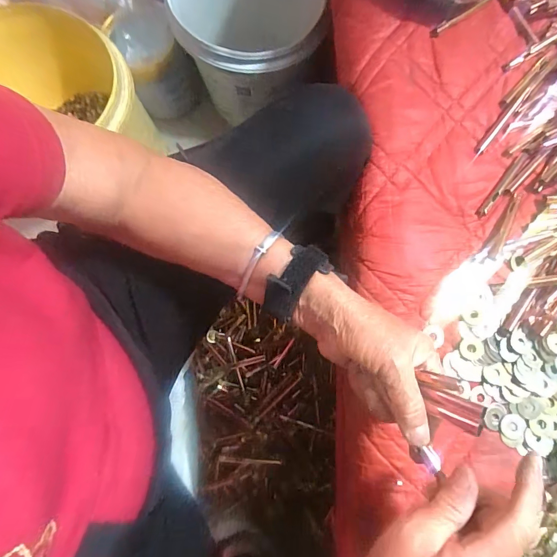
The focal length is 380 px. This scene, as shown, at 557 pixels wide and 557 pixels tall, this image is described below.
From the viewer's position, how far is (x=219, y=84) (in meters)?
0.769

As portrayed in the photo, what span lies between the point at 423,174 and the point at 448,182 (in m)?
0.028

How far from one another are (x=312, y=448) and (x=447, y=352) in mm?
369

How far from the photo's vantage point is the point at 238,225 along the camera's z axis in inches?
12.25

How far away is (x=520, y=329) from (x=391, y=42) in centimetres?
33.9

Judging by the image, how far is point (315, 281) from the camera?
0.953ft

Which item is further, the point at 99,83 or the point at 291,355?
the point at 99,83

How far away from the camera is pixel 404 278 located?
0.360m

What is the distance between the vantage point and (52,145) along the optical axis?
264 millimetres

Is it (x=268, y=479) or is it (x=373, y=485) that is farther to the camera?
(x=268, y=479)

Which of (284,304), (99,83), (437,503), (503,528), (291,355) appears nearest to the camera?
(503,528)

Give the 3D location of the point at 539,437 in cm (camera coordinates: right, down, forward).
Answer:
(24.6, 14.8, 33.0)

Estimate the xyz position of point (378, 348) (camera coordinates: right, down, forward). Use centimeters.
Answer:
(7.2, 4.8, 26.4)

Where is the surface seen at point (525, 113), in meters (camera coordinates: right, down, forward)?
(0.274, -0.184, 0.373)

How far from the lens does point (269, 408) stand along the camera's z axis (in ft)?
2.057

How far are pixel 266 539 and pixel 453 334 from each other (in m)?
0.547

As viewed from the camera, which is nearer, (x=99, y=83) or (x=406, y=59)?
(x=406, y=59)

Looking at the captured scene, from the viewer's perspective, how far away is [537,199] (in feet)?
1.203

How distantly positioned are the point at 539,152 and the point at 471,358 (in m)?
0.237

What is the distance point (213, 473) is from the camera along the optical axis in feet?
2.225

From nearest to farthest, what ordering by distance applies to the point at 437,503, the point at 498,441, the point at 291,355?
1. the point at 437,503
2. the point at 498,441
3. the point at 291,355

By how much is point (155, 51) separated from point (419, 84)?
644 mm

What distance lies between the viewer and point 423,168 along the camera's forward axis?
377mm
